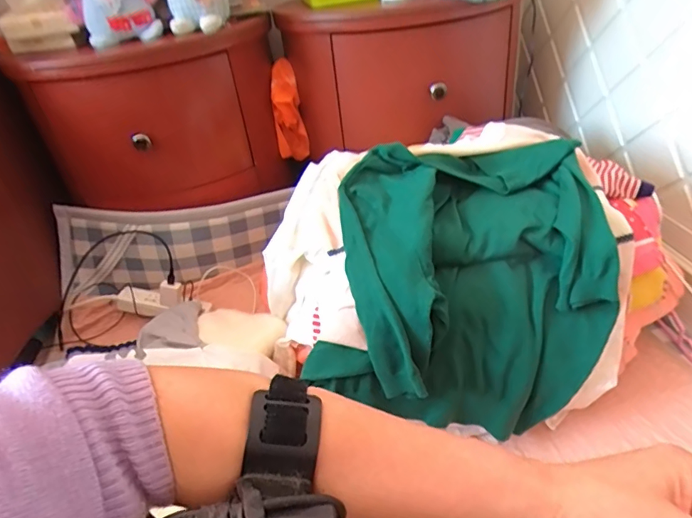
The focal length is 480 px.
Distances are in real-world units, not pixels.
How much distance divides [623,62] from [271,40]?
738mm

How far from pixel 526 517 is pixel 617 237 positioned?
0.488 metres

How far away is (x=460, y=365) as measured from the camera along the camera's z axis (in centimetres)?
63.8

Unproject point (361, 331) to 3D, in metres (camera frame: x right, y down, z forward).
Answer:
(0.020, 0.092, 0.614)

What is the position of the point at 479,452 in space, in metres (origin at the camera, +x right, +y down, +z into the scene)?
(0.066, 0.096, 0.238)

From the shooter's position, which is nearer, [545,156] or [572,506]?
[572,506]

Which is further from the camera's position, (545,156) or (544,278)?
(545,156)

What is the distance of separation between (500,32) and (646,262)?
58.9 centimetres

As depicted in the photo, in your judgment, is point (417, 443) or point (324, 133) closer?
point (417, 443)

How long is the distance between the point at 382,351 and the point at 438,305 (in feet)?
0.303

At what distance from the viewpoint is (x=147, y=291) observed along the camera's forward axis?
1.052 meters

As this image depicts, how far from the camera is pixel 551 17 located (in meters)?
1.131

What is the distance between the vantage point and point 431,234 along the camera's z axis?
0.616 m

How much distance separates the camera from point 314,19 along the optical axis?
101.9 centimetres

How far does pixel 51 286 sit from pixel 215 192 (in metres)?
0.473

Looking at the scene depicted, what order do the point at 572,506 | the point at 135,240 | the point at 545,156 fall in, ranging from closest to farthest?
1. the point at 572,506
2. the point at 545,156
3. the point at 135,240

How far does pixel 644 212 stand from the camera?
724mm

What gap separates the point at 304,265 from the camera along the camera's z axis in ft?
2.324

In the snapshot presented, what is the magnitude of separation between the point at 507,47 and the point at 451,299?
67.6 centimetres

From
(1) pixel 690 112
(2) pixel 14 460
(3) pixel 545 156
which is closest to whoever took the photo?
(2) pixel 14 460

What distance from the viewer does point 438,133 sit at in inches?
39.43

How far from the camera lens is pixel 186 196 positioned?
101.1 centimetres

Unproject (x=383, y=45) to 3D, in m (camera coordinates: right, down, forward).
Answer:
(0.075, -0.431, 0.968)
